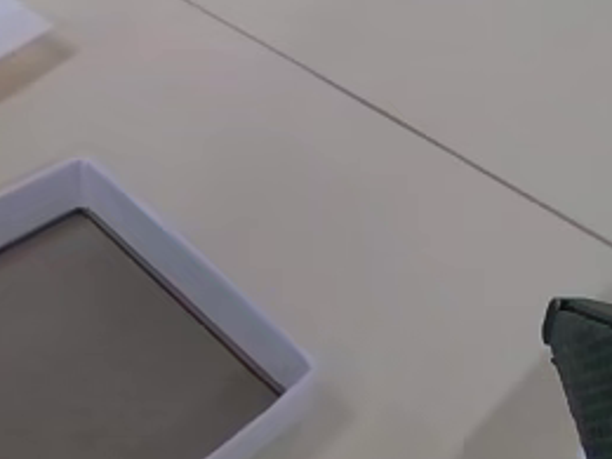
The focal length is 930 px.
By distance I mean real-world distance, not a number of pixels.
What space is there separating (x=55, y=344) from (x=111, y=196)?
4.4 centimetres

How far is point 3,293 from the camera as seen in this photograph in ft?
0.73

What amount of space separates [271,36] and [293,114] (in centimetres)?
3.9

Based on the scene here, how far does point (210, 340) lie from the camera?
0.743 ft

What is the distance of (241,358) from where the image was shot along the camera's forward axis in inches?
8.81

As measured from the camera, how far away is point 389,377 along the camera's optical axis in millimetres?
230

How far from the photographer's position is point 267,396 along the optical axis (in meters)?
0.22

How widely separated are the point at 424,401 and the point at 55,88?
0.14 meters

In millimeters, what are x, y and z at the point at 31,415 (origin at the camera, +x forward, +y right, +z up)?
(200, -61, -42)

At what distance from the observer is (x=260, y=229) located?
25.4cm

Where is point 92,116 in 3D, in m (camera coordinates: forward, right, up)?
(0.271, -0.063, 0.034)

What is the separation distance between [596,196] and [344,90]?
82 mm

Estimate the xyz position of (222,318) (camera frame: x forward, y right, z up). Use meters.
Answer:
(0.225, -0.021, -0.022)

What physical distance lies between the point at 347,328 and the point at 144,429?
0.197ft

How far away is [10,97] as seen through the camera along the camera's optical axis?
10.62 inches

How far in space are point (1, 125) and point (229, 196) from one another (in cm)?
6.9

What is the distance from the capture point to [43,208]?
23.8 cm

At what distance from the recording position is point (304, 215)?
0.861 feet
